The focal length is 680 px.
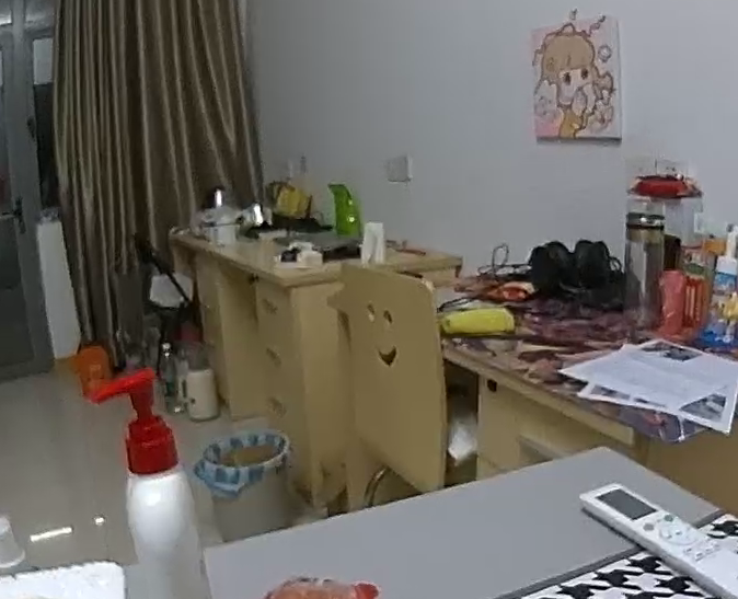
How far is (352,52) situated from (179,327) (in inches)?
57.52

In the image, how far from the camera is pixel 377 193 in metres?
2.538

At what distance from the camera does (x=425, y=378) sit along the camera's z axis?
1154 millimetres

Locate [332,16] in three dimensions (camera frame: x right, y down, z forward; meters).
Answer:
(-0.150, -1.211, 2.691)

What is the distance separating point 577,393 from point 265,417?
70.63 inches

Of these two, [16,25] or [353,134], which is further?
[16,25]

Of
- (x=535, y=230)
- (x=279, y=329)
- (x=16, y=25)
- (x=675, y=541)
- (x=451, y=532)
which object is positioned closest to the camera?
(x=675, y=541)

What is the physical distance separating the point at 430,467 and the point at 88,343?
279.1 cm

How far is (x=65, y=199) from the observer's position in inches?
132.72

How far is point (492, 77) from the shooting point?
181.9 centimetres

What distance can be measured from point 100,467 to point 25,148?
2.058m

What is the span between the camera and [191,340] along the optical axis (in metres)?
2.992

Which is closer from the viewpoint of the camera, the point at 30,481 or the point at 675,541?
the point at 675,541

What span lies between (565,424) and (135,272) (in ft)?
9.338

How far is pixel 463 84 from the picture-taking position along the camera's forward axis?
1.942 meters

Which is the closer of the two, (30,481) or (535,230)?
(535,230)

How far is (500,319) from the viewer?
1.151 m

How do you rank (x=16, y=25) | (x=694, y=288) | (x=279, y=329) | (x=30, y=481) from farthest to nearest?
(x=16, y=25) > (x=30, y=481) > (x=279, y=329) > (x=694, y=288)

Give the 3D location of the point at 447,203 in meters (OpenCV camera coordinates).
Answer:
(0.244, -0.309, 2.119)

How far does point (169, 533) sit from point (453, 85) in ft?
6.152

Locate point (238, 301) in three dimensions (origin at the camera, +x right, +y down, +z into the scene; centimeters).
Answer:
(-49.5, 0.1, 254.5)

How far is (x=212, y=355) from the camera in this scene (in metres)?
2.847

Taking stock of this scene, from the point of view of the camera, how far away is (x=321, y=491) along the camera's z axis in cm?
192.2
